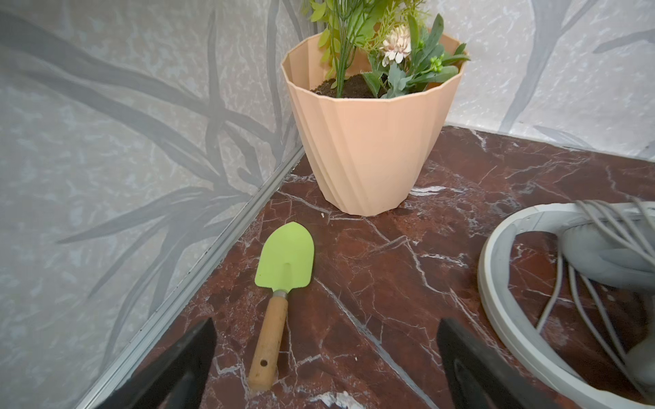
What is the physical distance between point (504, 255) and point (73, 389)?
0.520m

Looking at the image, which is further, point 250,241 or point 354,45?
point 250,241

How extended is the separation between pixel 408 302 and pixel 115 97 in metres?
0.379

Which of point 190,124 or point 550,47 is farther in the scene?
point 550,47

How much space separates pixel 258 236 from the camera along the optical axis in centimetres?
34.3

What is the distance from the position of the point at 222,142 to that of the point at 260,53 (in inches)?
6.10

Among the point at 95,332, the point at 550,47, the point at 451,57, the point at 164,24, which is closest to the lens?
the point at 451,57

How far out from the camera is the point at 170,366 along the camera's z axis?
68 millimetres

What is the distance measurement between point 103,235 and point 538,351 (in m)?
0.443

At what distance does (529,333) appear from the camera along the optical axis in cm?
20.2

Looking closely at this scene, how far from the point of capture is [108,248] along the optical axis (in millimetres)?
269

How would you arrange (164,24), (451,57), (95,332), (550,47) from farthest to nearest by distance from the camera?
1. (550,47)
2. (95,332)
3. (164,24)
4. (451,57)

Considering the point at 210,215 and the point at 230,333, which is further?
the point at 210,215

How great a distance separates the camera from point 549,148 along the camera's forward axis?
0.397 metres

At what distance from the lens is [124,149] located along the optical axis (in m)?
0.256

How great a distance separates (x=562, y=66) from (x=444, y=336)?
0.499 meters

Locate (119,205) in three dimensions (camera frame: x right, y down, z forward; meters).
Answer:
(-0.241, 0.001, 0.267)

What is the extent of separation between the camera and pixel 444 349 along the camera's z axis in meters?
0.088

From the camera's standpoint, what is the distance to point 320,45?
0.300 metres

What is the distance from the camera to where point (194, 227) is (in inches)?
14.29

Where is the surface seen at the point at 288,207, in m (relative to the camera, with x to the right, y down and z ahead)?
(-0.061, 0.006, 0.372)

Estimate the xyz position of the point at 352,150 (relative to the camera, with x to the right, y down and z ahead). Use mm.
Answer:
(27, -51, 236)

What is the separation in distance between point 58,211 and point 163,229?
0.107 metres
